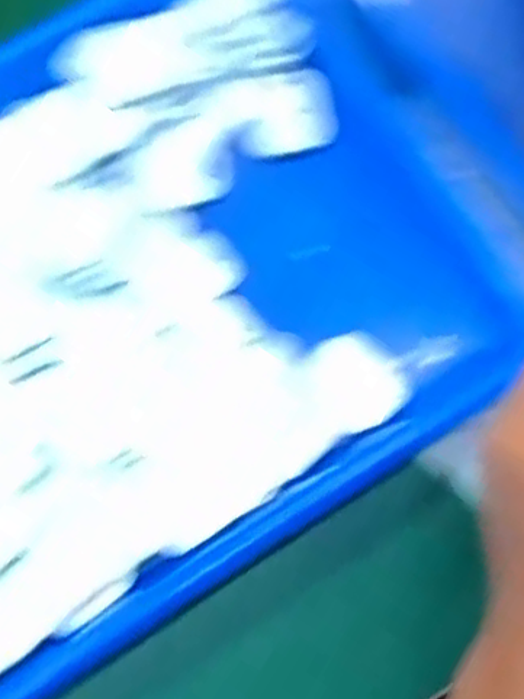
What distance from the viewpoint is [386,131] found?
408 millimetres

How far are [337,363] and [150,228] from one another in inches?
3.98

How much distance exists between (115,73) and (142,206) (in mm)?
62

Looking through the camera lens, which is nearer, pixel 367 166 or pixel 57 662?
pixel 57 662

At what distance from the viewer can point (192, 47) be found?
41.6 cm

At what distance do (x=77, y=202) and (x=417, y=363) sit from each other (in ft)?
0.534

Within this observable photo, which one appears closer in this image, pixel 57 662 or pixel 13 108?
pixel 57 662

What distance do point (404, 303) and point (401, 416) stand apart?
0.164ft

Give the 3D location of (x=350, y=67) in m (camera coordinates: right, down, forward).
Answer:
(0.041, -0.131, 0.418)

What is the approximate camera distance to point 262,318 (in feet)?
1.304

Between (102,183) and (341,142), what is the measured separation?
0.110 m

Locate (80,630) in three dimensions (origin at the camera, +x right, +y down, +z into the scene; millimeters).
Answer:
(-70, 108, 361)

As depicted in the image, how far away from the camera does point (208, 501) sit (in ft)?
1.246

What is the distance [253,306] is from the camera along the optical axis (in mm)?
400

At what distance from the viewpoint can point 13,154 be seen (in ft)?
1.322

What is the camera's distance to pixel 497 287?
0.393m

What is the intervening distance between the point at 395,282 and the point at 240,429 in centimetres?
9.4

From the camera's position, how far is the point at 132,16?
0.414 metres

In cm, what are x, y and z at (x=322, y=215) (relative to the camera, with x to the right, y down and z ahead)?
(2.8, -6.1, 40.9)

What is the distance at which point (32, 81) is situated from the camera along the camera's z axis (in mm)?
404

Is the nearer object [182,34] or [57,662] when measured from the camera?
[57,662]
